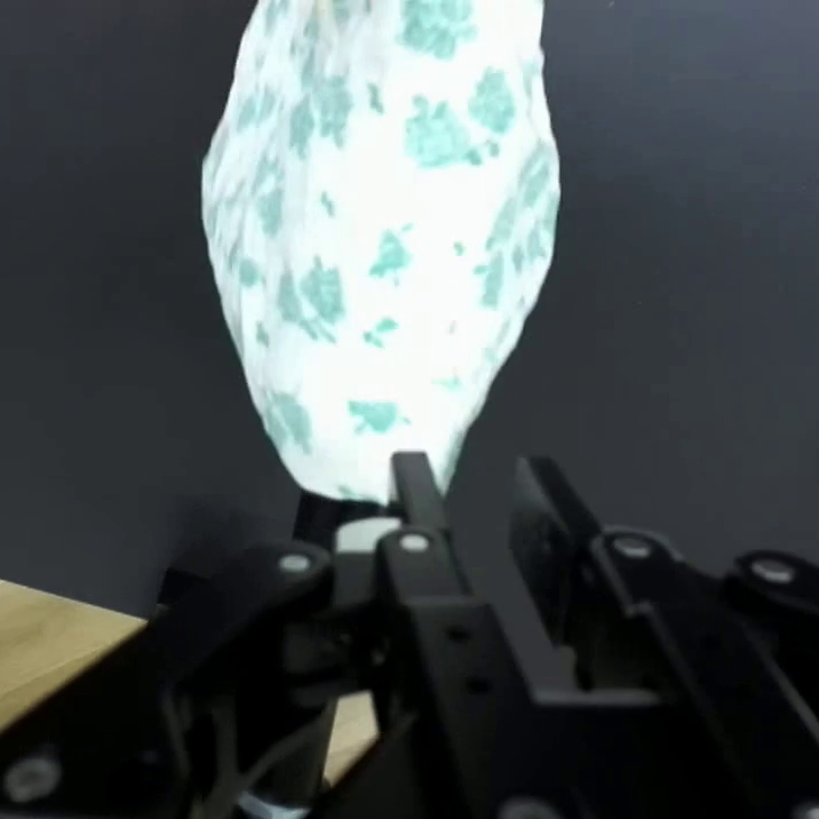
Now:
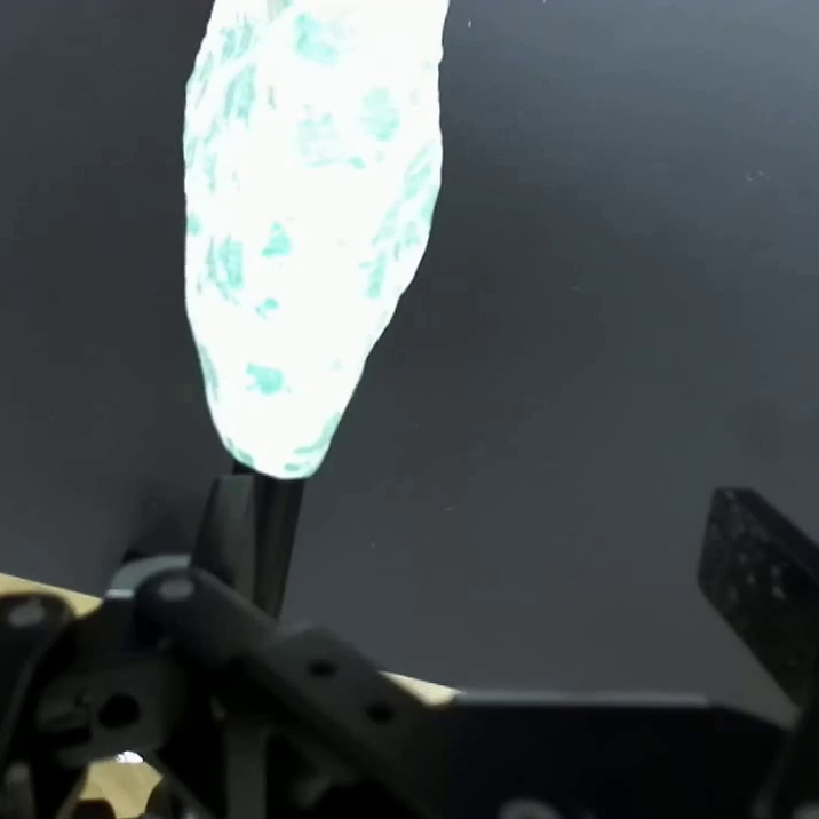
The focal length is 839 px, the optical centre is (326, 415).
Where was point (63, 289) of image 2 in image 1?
[111, 299]
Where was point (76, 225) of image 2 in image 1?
[125, 234]
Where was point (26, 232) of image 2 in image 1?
[75, 241]
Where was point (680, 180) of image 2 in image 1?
[750, 190]
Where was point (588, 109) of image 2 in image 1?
[655, 116]
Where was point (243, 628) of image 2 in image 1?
on the gripper
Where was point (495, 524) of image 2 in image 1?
hidden
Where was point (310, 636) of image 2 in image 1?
on the gripper
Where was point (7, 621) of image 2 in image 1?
on the gripper
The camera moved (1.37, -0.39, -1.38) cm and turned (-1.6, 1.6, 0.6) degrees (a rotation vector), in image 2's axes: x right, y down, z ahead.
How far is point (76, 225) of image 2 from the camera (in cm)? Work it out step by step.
In image 1: (125, 234)
Lens distortion: small
With the camera's turn undone = (125, 234) rotated by (1.6, -1.6, -0.6) degrees = (97, 210)
Shift in x = 97 − 76 = 21 px
Pixels from centre = 97 − 326 = -229 px
Depth = (focal length × move right − pixels from centre × move ahead) ÷ shift = (839 × 1.37 − (-229) × (-1.38)) ÷ 21 = (1149.43 − 316.02) ÷ 21 = 833.41 ÷ 21 = 39.7 cm
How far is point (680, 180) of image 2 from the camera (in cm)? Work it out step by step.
In image 1: (750, 190)
Lens distortion: small
With the camera's turn undone = (750, 190) rotated by (1.6, -1.6, -0.6) degrees = (722, 164)
Shift in x = 722 − 680 = 42 px
Pixels from centre = 722 − 326 = 396 px
Depth = (focal length × move right − pixels from centre × move ahead) ÷ shift = (839 × 1.37 − 396 × (-1.38)) ÷ 42 = (1149.43 − (-546.48)) ÷ 42 = 1695.91 ÷ 42 = 40.4 cm
